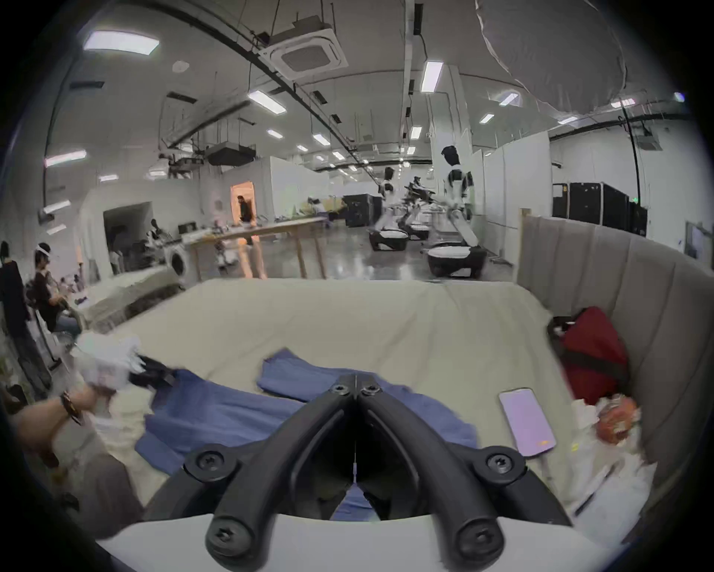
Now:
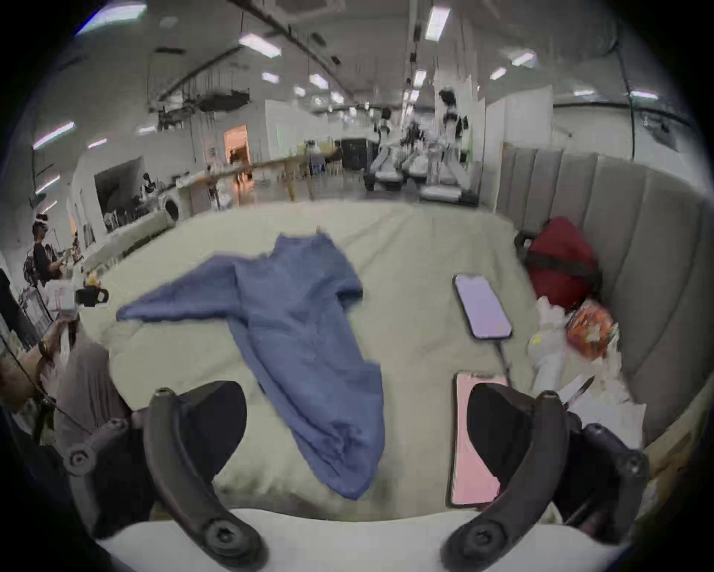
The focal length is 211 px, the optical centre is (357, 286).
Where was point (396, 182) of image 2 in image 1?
[400, 239]
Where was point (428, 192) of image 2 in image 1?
[438, 253]
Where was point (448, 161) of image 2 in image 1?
[454, 219]
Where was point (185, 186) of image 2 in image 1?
[192, 242]
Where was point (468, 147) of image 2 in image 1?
[470, 200]
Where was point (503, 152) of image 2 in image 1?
[523, 220]
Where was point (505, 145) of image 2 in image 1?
[524, 212]
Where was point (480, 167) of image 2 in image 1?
[483, 219]
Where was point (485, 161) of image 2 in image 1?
[486, 212]
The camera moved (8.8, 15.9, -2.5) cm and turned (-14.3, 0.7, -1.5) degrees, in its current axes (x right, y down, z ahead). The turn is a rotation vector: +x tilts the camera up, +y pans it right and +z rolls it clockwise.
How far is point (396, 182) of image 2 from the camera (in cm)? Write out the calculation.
In image 1: (400, 239)
Lens distortion: too large to triangulate
Depth by eye ≈ 343.3 cm
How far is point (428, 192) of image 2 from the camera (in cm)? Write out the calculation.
In image 1: (438, 253)
Lens distortion: too large to triangulate
Depth by eye ≈ 216.2 cm
